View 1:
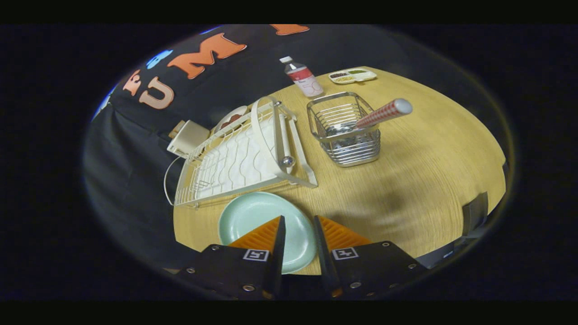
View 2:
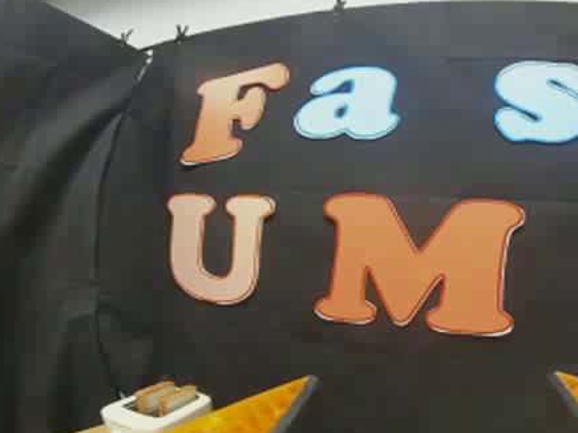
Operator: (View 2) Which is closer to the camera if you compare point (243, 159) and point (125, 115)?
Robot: point (243, 159)
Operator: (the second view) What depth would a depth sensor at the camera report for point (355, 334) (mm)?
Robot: about 697 mm
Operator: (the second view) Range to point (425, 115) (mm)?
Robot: about 689 mm
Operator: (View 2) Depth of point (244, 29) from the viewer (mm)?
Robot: about 906 mm
